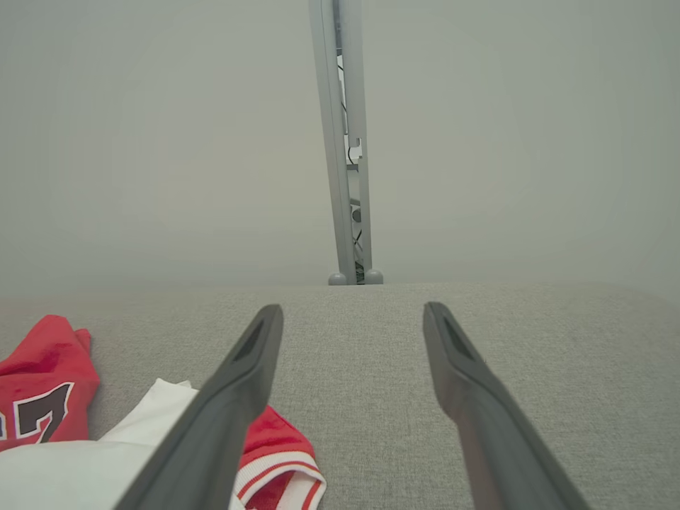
In three-dimensional space, how far apart are the spot at pixel [627, 57] and the spot at pixel [333, 39] (centimeters)? It comes to 45.3 cm.
How much extra depth does the spot at pixel [119, 173] have over the spot at pixel [333, 39] (centimeters)? 10.9 cm, approximately.
What's the length of the vector from the spot at pixel [415, 277] to the spot at pixel [227, 192] (centimeters)? About 41.1 cm apart.
Find the distance between the spot at pixel [627, 57] and the camera. Answer in centimeters. About 52.8 cm.
Estimate depth: the spot at pixel [227, 192]. Answer in centimeters. 68.1 cm, roughly.
Find the distance between the spot at pixel [208, 452] and the camera. Answer in centimeters. Depth: 6.0 cm.
